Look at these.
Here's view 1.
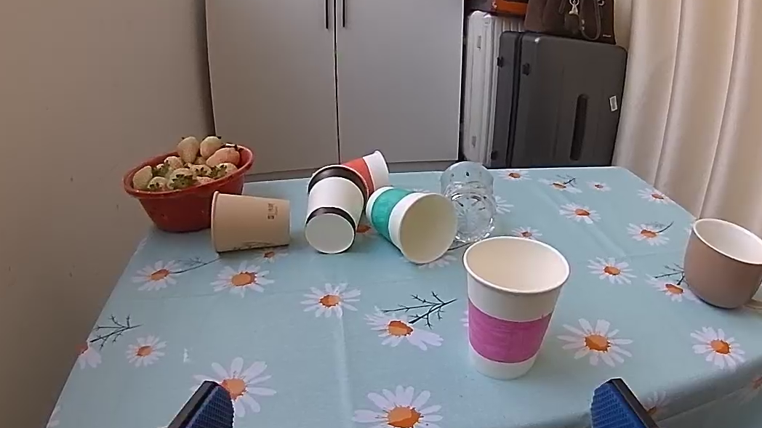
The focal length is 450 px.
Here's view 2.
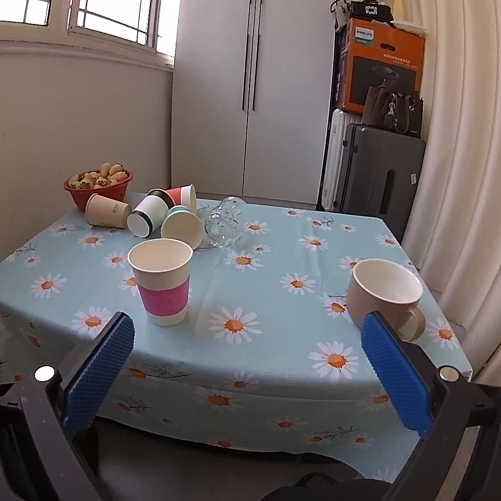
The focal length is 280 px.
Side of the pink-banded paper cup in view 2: left.
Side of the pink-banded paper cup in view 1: right.
